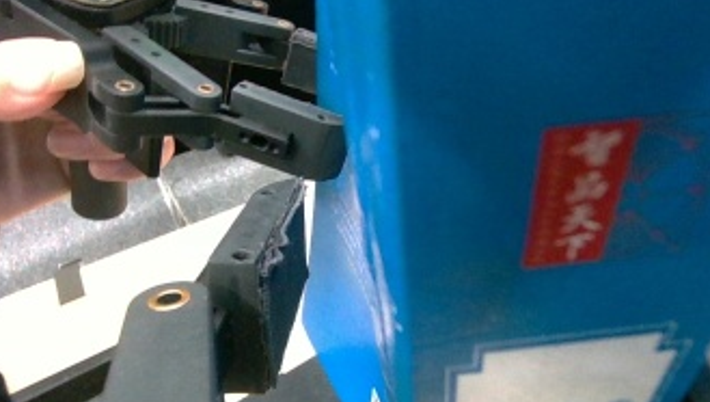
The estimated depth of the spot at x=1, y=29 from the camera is 6 inches.
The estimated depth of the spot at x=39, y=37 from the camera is 6 inches.
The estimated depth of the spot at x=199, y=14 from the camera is 7 inches.
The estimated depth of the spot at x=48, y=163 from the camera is 8 inches.
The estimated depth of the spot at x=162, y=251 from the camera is 18 inches.
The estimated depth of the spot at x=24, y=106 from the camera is 6 inches.
